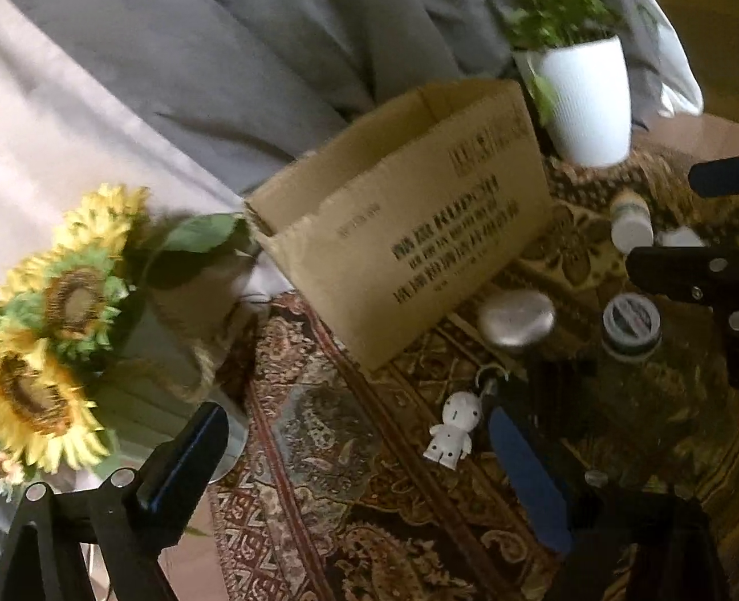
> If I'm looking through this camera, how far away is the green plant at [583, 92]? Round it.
Somewhere near 27 cm.
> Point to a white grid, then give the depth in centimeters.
I can't see the white grid here.
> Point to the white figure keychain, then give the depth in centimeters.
[449, 429], 20 cm
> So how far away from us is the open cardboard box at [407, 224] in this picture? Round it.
23 cm.
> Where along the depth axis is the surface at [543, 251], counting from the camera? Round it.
Estimated at 29 cm.
